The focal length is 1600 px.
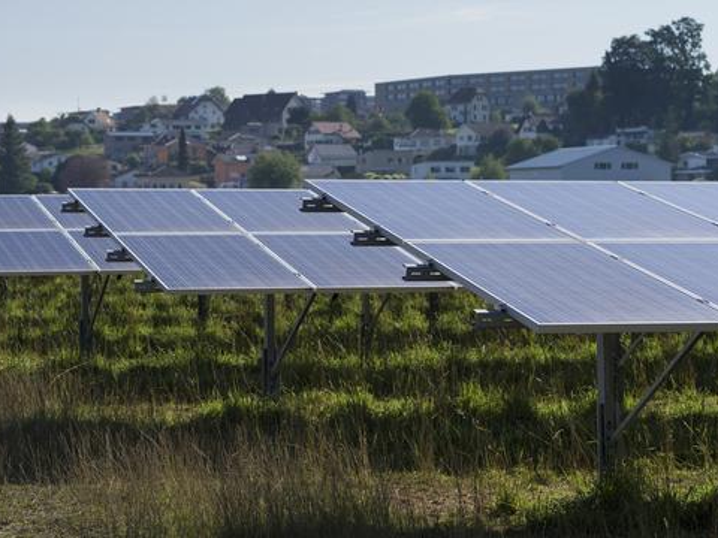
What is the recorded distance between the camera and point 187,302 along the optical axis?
85.7 feet

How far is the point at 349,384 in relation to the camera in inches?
674

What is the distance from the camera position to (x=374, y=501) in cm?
1095

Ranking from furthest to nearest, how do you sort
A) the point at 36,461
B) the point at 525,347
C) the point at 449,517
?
1. the point at 525,347
2. the point at 36,461
3. the point at 449,517

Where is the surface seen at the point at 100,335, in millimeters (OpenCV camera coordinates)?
(-3628, 936, 22417)

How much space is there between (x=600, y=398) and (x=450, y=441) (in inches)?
85.9

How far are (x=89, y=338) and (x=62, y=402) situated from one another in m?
5.33

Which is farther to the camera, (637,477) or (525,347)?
(525,347)

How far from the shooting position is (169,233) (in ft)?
63.3

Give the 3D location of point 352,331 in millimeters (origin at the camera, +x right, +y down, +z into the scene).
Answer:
(-92, 849, 21844)

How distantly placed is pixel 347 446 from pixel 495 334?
781 centimetres

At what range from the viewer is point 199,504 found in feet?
35.8

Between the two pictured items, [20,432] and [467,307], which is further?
[467,307]

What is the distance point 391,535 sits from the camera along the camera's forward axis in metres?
10.6

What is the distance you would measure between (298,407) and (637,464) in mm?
4063

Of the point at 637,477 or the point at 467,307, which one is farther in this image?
the point at 467,307

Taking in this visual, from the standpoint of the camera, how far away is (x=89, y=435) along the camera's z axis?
1361 cm

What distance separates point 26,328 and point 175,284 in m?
7.40

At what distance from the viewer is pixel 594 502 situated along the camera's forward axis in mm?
11103

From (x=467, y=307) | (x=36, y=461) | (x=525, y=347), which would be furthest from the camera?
(x=467, y=307)

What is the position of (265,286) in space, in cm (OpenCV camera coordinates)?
(-99, 18, 1683)

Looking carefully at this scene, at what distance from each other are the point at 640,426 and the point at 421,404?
219cm

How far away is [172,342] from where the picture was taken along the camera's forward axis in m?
21.4
